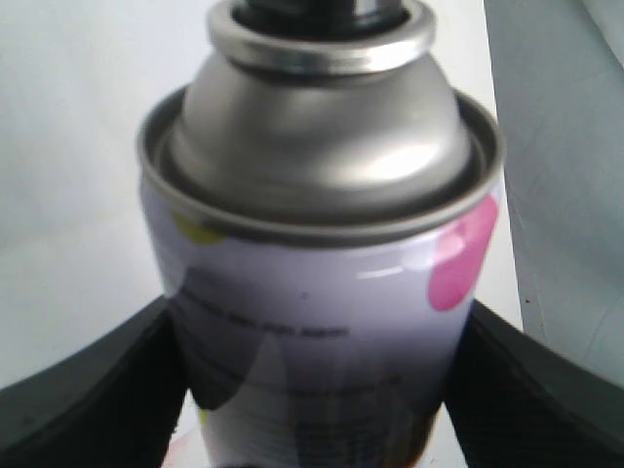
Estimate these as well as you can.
The depth at the spray can near [322, 195] is 0.067 metres.
Of the surface at [566, 69] and the surface at [331, 425], the one sitting further away is the surface at [566, 69].
The spray can near [322, 195] and the surface at [93, 292] sit about 0.170 metres from each other.
The vector from the surface at [128, 314] to the surface at [331, 425] has a length of 0.158 metres.
Judging by eye, the surface at [512, 379] is 0.084 metres from the camera.
The surface at [128, 314] is at a depth of 0.215 metres.
Of the pair the surface at [549, 288] and the surface at [267, 216], the one farther out is the surface at [549, 288].
The estimated distance from the surface at [549, 288] to the surface at [267, 216] is 0.844 metres.
